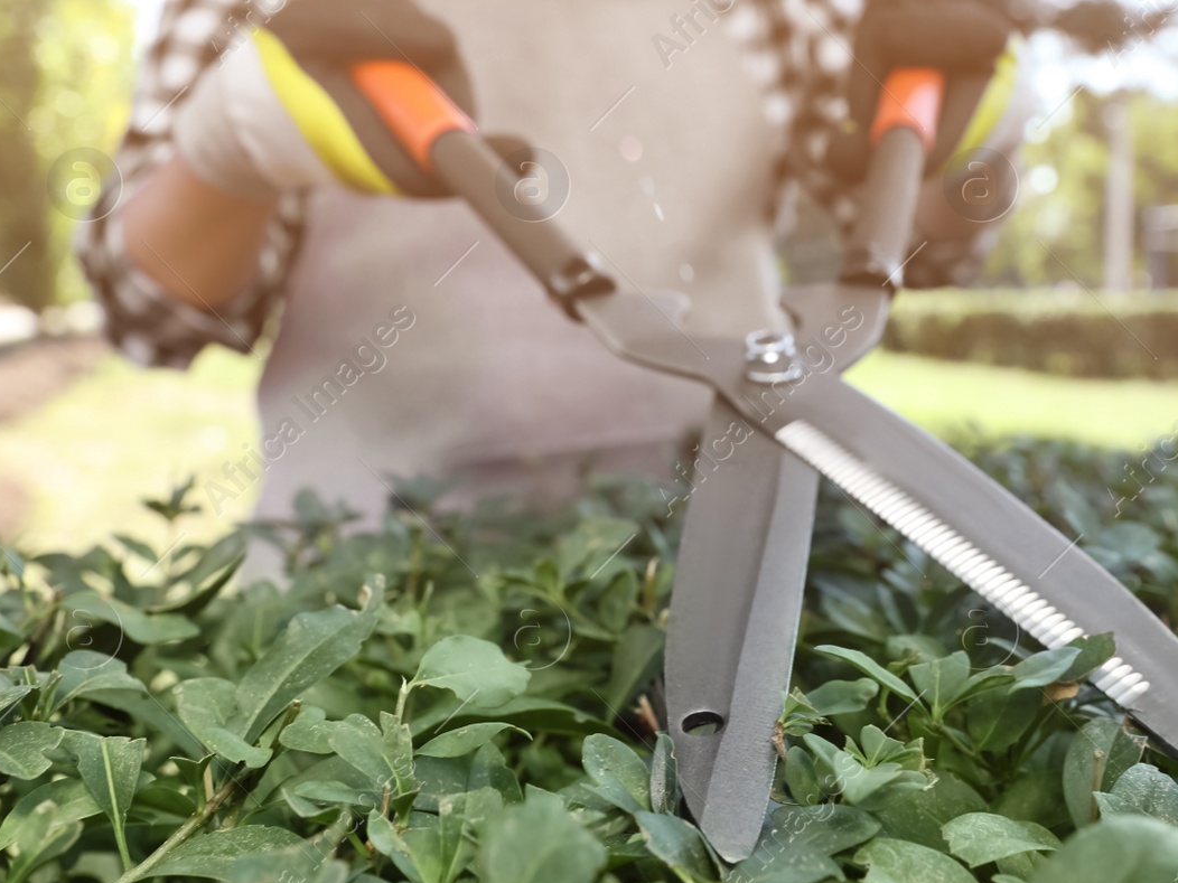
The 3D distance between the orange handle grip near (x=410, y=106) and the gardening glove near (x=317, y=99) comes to 48 mm.
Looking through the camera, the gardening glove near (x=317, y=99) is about 566 mm away.
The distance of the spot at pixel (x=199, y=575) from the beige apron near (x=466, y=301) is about 384 mm.
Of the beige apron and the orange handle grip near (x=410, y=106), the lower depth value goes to the orange handle grip.
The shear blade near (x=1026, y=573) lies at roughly 399 mm from the camera.
